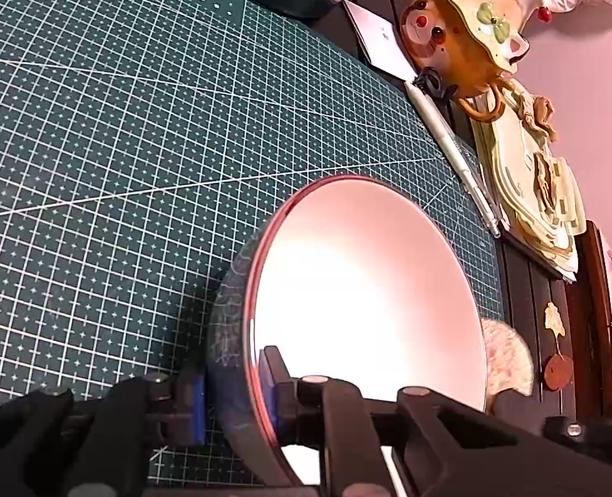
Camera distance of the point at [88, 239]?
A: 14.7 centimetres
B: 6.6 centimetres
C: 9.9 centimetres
A: 14.7 centimetres
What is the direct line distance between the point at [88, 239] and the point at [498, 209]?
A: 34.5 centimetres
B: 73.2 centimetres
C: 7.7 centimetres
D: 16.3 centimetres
A: 34.5 centimetres
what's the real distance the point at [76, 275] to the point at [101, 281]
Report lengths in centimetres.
0.9 centimetres
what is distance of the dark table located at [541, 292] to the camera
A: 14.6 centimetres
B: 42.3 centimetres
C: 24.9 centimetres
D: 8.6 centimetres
B: 42.3 centimetres
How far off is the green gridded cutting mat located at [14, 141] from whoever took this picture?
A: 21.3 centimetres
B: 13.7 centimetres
B: 13.7 centimetres
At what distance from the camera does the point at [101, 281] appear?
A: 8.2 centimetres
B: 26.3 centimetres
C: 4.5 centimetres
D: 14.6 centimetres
D: 14.6 centimetres
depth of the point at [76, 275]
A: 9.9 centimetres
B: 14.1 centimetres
B: 14.1 centimetres
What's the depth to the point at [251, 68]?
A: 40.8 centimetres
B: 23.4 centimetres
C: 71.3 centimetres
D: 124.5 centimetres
B: 23.4 centimetres
